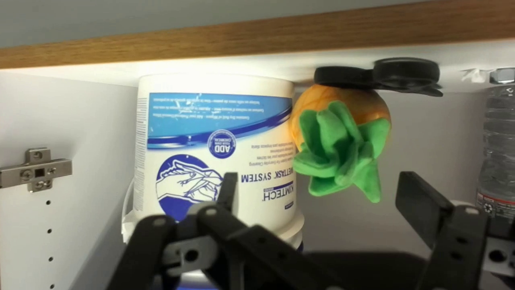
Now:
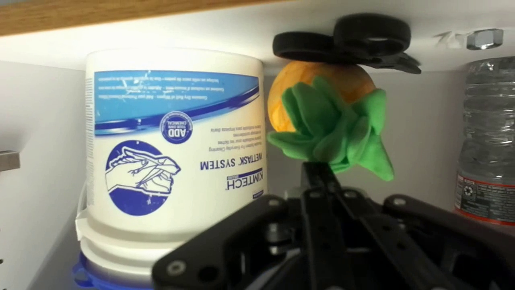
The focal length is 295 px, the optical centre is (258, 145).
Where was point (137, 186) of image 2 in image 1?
[185, 195]
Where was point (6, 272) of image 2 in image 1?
[55, 269]
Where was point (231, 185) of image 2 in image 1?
[267, 196]
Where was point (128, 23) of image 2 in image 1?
[197, 59]
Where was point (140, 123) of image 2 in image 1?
[190, 139]
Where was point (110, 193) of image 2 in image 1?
[159, 201]
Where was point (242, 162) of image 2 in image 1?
[277, 176]
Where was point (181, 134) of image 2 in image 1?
[225, 150]
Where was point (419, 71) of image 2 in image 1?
[441, 95]
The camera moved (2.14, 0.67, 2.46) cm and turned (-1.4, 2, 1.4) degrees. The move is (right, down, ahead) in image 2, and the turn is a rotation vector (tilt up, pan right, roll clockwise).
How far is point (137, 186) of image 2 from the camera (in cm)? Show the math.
In image 1: (185, 195)
Lens distortion: small
Corrected for the turn = (185, 195) rotated by (1.4, -2, -1.4) degrees = (175, 190)
Parallax in x = 175 − 137 = 38 px
Pixels from centre = 175 − 258 = -83 px
Depth = (focal length × move right − pixels from centre × move ahead) ÷ parallax = (295 × 2.14 − (-83) × 2.46) ÷ 38 = (631.3 − (-204.18)) ÷ 38 = 835.48 ÷ 38 = 22.0 cm
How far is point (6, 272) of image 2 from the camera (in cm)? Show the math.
In image 1: (55, 269)
Lens distortion: small
Corrected for the turn = (55, 269) rotated by (1.4, -2, -1.4) degrees = (45, 269)
Parallax in x = 45 − 6 = 39 px
Pixels from centre = 45 − 258 = -213 px
Depth = (focal length × move right − pixels from centre × move ahead) ÷ parallax = (295 × 2.14 − (-213) × 2.46) ÷ 39 = (631.3 − (-523.98)) ÷ 39 = 1155.28 ÷ 39 = 29.6 cm
